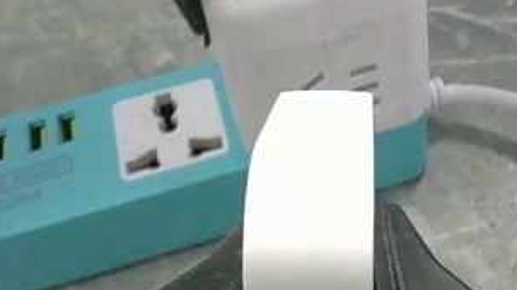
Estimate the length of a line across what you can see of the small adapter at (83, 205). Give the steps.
Physical span ≈ 5.6 cm
Edge pixels: (54, 104), (103, 271)
Span in the image = √((103 - 54)² + (271 - 104)²) = 174 px
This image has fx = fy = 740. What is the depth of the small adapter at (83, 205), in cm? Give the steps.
Depth = focal length × physical span / span in the image = 740 × 5.6 / 174 = 23.8 cm
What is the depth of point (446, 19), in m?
0.302
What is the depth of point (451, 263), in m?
0.238
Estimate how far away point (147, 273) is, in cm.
24.1
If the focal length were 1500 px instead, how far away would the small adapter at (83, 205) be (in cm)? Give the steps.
Depth = focal length × physical span / span in the image = 1500 × 5.6 / 174 = 48.3 cm
